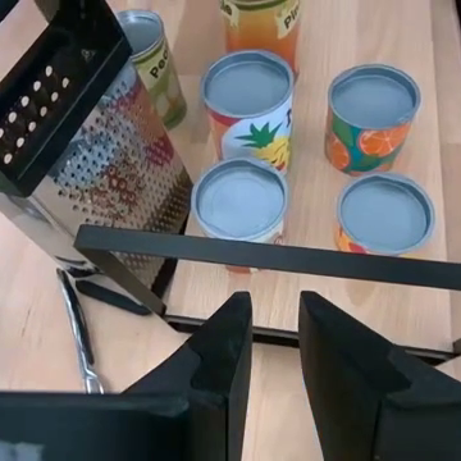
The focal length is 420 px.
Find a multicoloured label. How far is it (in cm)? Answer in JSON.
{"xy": [260, 21], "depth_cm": 31.1}
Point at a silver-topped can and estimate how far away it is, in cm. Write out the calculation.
Pixel: (240, 190)
Endpoints: (192, 193), (286, 204)
Apparent size = sqrt((286 - 192)^2 + (204 - 193)^2) = 95 px
True size ≈ 6.3 cm
Distance from the camera = focal length * true size / apparent size = 420 * 6.3 / 95 = 27.9 cm
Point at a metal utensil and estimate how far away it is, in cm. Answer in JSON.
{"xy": [92, 382], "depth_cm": 31.8}
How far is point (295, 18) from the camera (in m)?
0.326
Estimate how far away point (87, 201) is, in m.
0.245
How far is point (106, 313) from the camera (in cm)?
35.5
